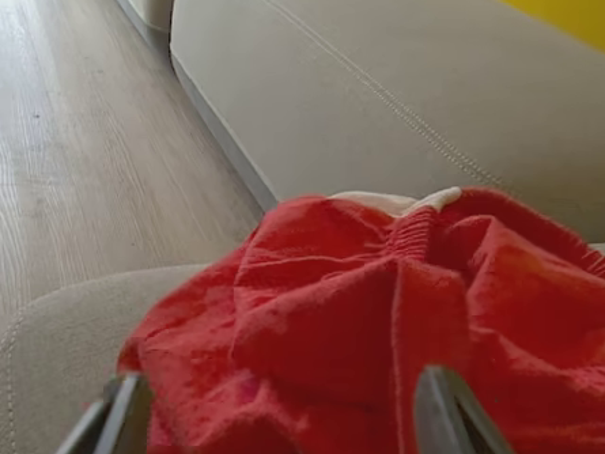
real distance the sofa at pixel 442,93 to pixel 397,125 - 0.070m
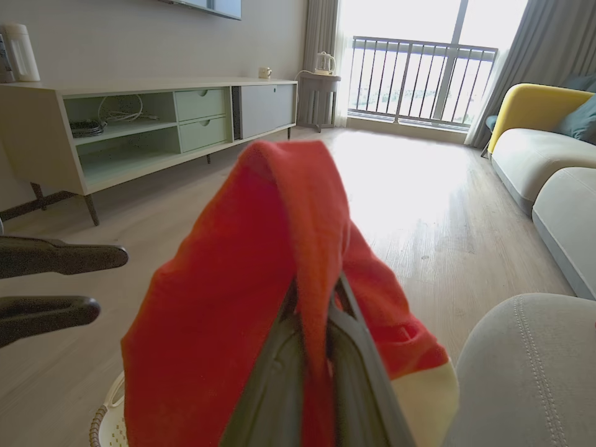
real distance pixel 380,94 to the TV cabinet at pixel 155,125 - 2.978m
